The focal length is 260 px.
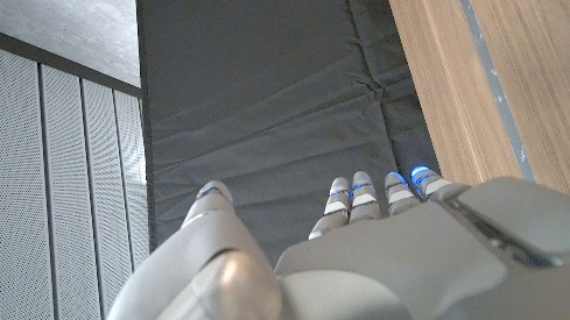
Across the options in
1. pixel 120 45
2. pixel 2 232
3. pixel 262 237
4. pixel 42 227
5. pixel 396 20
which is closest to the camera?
pixel 396 20

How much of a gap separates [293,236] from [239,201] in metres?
0.181

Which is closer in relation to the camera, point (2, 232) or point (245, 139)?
point (245, 139)

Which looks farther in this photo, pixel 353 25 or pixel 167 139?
pixel 167 139

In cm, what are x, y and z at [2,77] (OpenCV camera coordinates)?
(-123.0, -33.3, 115.4)

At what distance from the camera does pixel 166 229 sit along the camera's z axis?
32.27 inches

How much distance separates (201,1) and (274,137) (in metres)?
0.532

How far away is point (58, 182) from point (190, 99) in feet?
3.027

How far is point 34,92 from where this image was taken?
1254 millimetres

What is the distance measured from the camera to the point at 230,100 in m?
0.787

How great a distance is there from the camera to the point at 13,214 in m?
1.094

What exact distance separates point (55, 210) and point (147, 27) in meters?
0.906

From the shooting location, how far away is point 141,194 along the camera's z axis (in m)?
1.662

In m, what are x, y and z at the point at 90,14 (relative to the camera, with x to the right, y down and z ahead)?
(-0.880, -0.607, 1.182)

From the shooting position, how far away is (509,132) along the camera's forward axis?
25.0cm

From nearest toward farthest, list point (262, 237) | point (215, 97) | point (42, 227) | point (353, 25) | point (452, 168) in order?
point (452, 168) → point (353, 25) → point (262, 237) → point (215, 97) → point (42, 227)

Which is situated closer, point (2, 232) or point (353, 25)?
point (353, 25)

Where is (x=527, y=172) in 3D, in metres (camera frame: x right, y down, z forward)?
(0.236, 0.011, 0.245)

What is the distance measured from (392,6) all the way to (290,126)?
0.341 metres

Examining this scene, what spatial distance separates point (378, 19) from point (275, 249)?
0.595 metres

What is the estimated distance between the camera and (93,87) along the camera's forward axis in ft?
5.004

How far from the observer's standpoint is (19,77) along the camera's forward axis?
3.968ft

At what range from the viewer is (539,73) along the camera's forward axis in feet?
0.631
